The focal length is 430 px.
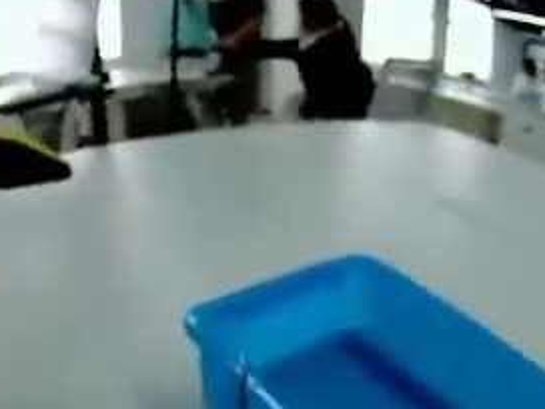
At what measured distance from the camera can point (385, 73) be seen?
5.641ft

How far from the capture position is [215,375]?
6.97 inches

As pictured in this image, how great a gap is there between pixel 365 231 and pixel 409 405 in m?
0.231

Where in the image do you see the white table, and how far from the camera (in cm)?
(77, 287), 29.2 cm

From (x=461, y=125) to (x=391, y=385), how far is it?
3109mm

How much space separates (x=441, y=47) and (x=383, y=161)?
16.364ft

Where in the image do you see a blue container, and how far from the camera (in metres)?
[475,387], 0.185 metres

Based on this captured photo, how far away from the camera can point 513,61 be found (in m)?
5.063

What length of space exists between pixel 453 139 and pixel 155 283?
92.1 centimetres

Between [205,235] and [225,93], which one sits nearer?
[205,235]

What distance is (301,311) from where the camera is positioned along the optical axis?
0.229 m

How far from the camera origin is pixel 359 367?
0.752ft

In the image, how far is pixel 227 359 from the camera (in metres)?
0.162

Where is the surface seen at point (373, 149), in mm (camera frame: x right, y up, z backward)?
(186, 106, -770)

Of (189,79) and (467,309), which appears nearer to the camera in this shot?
(467,309)

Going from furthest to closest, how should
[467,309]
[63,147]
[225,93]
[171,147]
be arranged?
[225,93], [63,147], [171,147], [467,309]

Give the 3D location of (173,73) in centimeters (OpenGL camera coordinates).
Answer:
(-41.4, 58.5, -175.9)

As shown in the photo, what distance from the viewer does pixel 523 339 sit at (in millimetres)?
268

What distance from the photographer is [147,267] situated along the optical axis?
1.068ft
